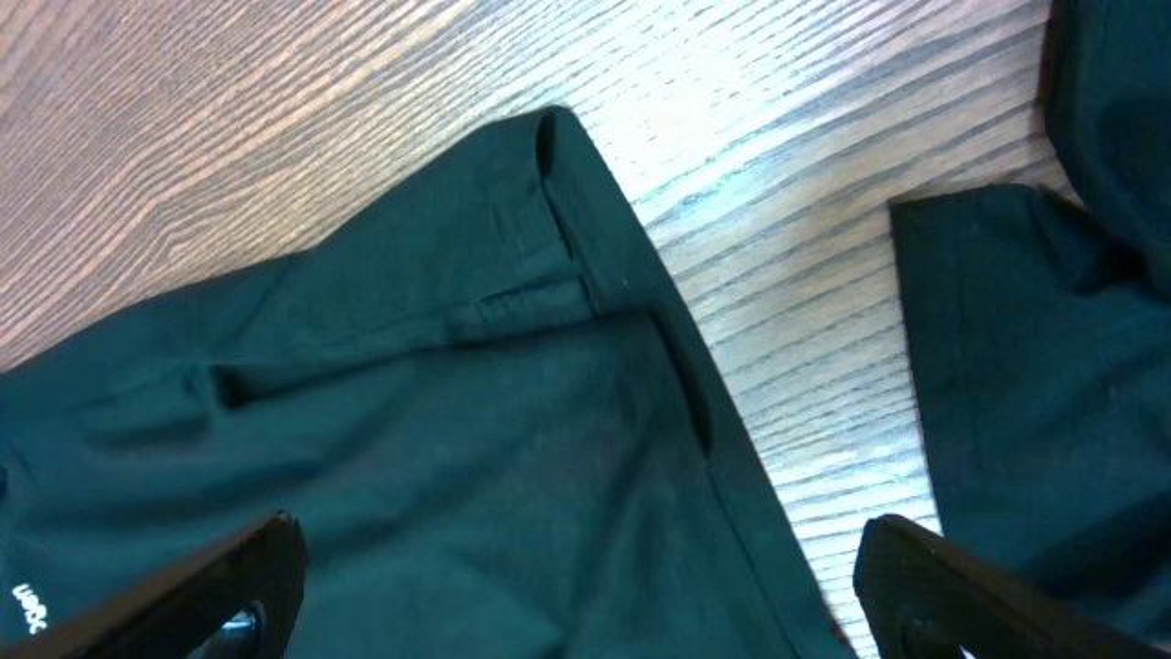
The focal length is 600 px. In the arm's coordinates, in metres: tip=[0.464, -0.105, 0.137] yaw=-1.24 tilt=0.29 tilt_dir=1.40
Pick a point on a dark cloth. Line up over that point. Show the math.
Dark cloth: at (1034, 275)
Going straight down, the gripper lands at: (677, 317)
Error right in the picture ≈ 0.113 m
Error up in the picture ≈ 0.024 m
Picture right, in the arm's axes = (cos(yaw), sin(yaw)) = (cos(-1.24), sin(-1.24)) = (0.325, -0.946)
Picture up, in the arm's axes = (-sin(yaw), cos(yaw)) = (0.946, 0.325)
Move = error right · picture right + error up · picture up = 0.113 · (0.325, -0.946) + 0.024 · (0.946, 0.325) = (0.059, -0.099) m
New position = tip + move = (0.464, -0.105) + (0.059, -0.099) = (0.523, -0.204) m
Distance to move = √(0.059² + (-0.099)²) = 0.115 m
Lined up before the move (within 0.02 m)? 0.115 ≥ 0.02, so no
